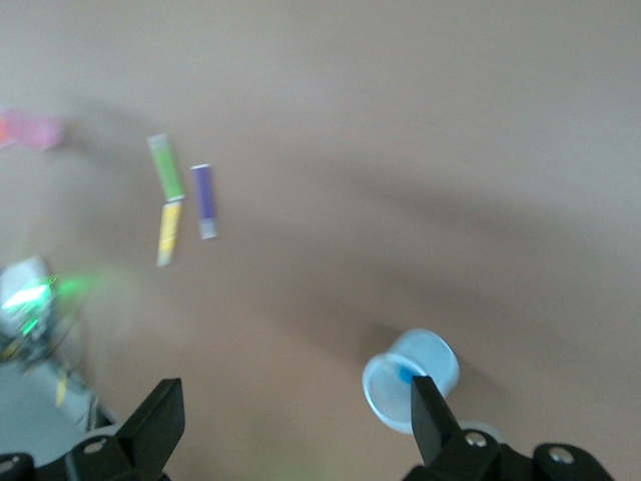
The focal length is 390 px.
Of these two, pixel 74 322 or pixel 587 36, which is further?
pixel 74 322

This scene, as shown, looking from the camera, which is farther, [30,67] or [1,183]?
[1,183]

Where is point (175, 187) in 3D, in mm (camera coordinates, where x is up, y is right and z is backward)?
(104, -282, -741)

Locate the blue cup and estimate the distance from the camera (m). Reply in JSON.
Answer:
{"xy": [422, 359], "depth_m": 0.456}

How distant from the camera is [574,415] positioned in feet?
1.449

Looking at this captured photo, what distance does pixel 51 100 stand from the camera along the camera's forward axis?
0.939 meters

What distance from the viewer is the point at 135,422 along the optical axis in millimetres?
116

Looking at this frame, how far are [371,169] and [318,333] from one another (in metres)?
0.266

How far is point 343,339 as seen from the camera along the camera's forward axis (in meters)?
0.591

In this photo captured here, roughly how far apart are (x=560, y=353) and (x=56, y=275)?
116.1 cm

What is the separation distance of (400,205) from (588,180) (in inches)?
8.29

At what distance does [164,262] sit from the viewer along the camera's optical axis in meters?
0.786

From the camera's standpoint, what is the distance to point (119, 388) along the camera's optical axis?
0.947 meters

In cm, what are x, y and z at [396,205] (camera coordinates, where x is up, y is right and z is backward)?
(4.8, 9.8, -52.1)

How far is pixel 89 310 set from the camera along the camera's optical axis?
97.2cm

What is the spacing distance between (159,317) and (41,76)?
0.679 m

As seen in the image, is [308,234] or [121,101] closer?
[308,234]

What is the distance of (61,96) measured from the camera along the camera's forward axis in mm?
912
